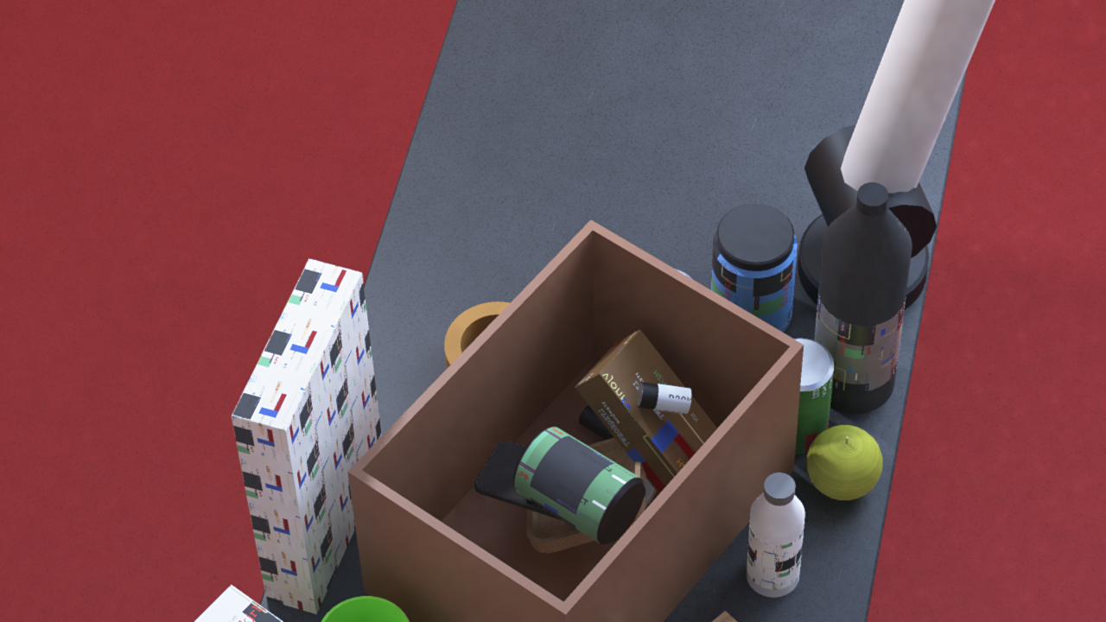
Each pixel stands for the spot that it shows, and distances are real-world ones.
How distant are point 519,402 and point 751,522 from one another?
29.3cm

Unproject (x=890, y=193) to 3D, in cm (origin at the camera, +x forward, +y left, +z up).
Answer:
(297.2, -34.7, 12.1)

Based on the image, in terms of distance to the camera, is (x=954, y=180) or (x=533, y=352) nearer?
(x=533, y=352)

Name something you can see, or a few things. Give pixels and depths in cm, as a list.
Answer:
- jar [756,263]: 297.3 cm
- can [578,485]: 275.6 cm

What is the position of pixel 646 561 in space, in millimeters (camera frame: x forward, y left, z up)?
(2748, -89, -239)

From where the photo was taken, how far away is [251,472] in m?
2.714

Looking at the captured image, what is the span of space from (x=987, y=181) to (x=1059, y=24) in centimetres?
34.8

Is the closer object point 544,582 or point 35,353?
point 544,582

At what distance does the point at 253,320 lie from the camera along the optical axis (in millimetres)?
4243

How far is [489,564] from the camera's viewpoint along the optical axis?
266.8 centimetres

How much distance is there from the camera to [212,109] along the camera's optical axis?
14.729 feet

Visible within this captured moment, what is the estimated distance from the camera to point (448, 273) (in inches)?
124.00

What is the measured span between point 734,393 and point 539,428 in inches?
8.61

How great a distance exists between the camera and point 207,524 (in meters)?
4.031

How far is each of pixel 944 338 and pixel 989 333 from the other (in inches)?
2.60

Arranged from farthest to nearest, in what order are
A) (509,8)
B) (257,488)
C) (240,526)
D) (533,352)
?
(240,526) → (509,8) → (533,352) → (257,488)

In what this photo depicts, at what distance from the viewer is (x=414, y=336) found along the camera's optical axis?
10.169ft

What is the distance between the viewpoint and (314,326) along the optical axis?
2.704 m
